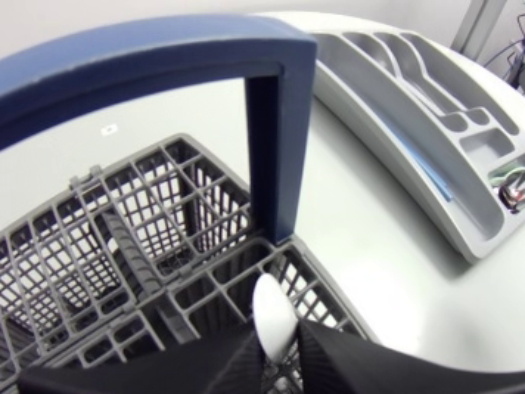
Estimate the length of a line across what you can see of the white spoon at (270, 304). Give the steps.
True size: about 2.5 cm
Endpoints: (261, 277), (286, 352)
Apparent size = sqrt((286 - 261)^2 + (352 - 277)^2) = 79 px
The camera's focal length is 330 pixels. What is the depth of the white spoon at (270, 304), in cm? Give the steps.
Distance = focal length * true size / apparent size = 330 * 2.5 / 79 = 10.4 cm
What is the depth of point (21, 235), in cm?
12.4
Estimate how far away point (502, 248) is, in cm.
31.4
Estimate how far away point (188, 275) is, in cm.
12.1
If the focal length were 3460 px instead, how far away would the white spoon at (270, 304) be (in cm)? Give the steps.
Distance = focal length * true size / apparent size = 3460 * 2.5 / 79 = 109.5 cm
